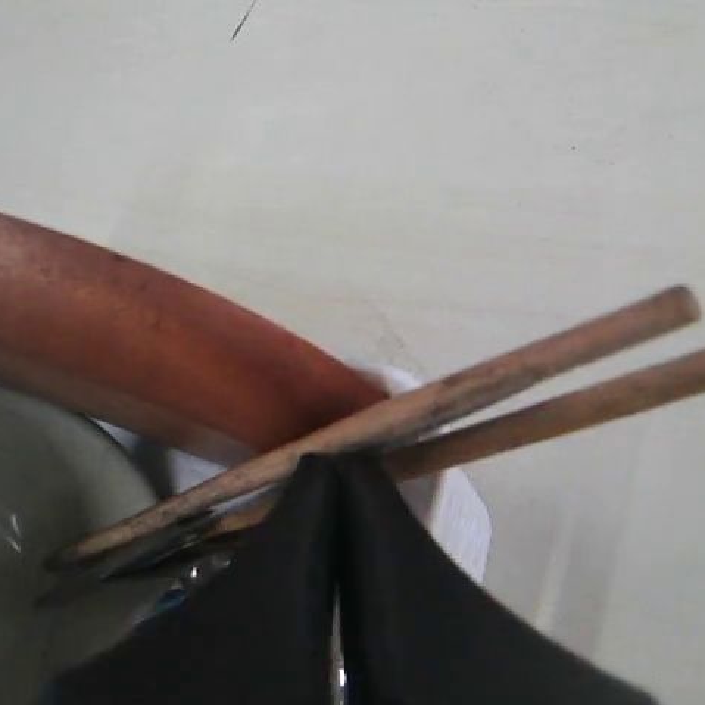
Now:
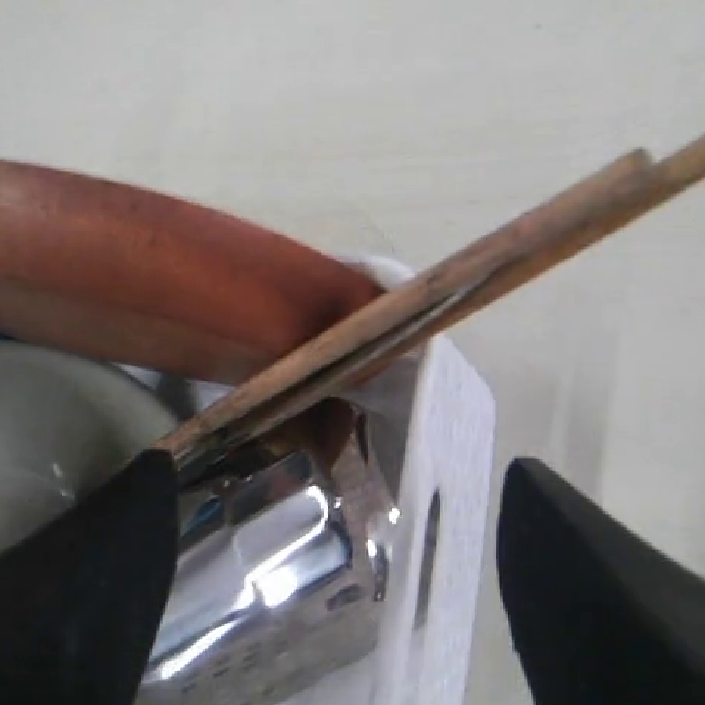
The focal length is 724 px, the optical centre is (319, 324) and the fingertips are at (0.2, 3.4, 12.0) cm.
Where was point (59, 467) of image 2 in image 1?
[16, 520]
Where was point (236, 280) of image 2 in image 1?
[235, 373]
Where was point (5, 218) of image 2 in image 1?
out of view
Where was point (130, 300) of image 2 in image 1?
[122, 380]
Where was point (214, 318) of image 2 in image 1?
[208, 411]
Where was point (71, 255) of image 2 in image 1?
[65, 325]
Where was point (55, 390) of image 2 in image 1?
[26, 441]
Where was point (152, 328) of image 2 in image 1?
[138, 405]
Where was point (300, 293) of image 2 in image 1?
[299, 391]
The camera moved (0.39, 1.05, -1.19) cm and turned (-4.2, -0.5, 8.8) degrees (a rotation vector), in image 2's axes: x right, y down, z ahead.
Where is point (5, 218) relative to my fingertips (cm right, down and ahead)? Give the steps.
In image 1: out of view, so can't triangulate
Estimated depth ≈ 13.3 cm
Right of the camera = (x − centre x) × depth ÷ focal length = (5 − 319) × 13.3 ÷ 724 = -5.8 cm
Down from the camera = (y − centre y) × depth ÷ focal length = (218 − 324) × 13.3 ÷ 724 = -1.9 cm
Offset = (right, down, depth) − fingertips = (-5.8, -1.9, 13.3) − (0.2, 3.4, 12.0) = (-6.0, -5.3, 1.3) cm
Would closing now pinch that exact spot? no
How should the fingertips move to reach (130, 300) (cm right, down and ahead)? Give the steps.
In image 1: (122, 380)
Lens distortion: small
Corrected for the turn = (122, 380) rotated by (4.2, 0.5, -8.8) degrees = (136, 356)
Disparity in y = 356 − 300 = 56 px
Pixels from centre = 356 − 324 = 32 px
Depth = (focal length × move down − pixels from centre × move ahead) ÷ disparity = (724 × 1.05 − 32 × (-1.19)) ÷ 56 = (760.2 − (-38.08)) ÷ 56 = 798.28 ÷ 56 = 14.3 cm
Right of the camera = (x − centre x) × depth ÷ focal length = (130 − 319) × 14.3 ÷ 724 = -3.7 cm
Down from the camera = (y − centre y) × depth ÷ focal length = (300 − 324) × 14.3 ÷ 724 = -0.5 cm
Offset = (right, down, depth) − fingertips = (-3.7, -0.5, 14.3) − (0.2, 3.4, 12.0) = (-3.9, -3.9, 2.3) cm
Would closing now pinch that exact spot? no
